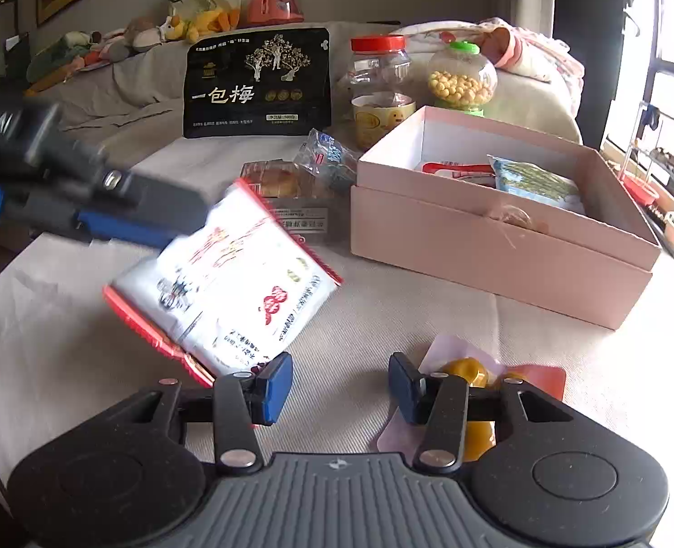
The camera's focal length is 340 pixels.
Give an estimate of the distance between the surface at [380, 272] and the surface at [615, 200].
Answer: They're about 209 mm apart.
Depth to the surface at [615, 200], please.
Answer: Roughly 202 mm.
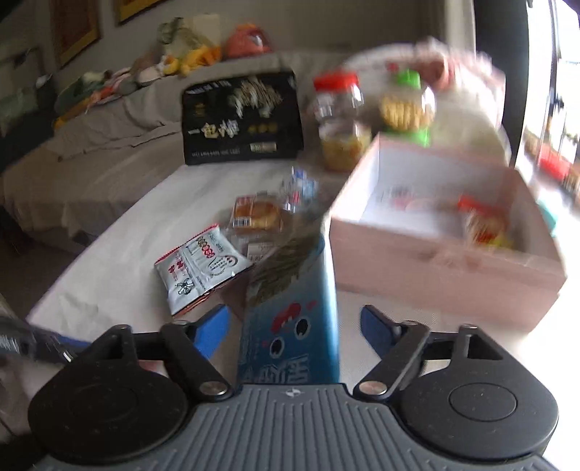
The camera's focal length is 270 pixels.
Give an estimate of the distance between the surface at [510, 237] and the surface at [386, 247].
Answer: They're about 176 mm apart.
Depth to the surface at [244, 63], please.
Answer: Roughly 928 mm.
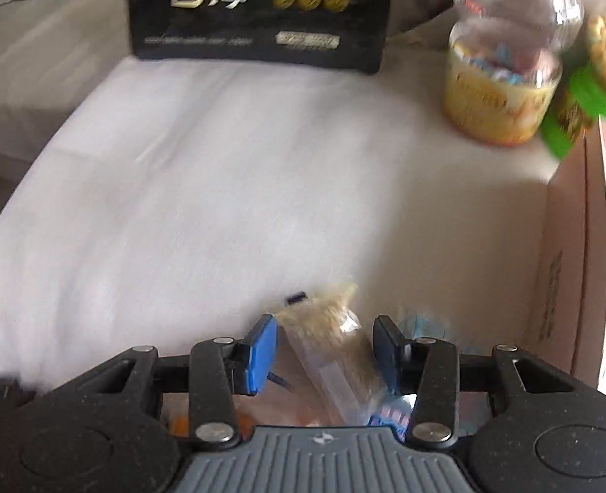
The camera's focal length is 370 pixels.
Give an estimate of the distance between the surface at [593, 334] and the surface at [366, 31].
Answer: They're about 244 mm apart.
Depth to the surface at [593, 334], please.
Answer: Roughly 100 mm.
